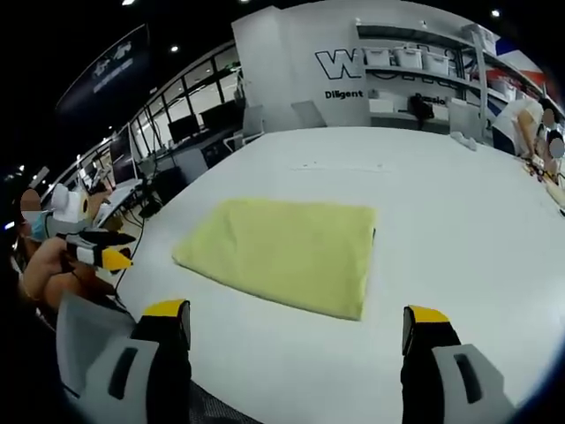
Distance (the folded yellow cloth @ (287, 251), pixel (327, 299)): 11.0 centimeters
pixel (208, 148) or pixel (334, 219) farther away: Pixel (208, 148)
viewer distance to the folded yellow cloth @ (287, 251): 30.0 centimeters
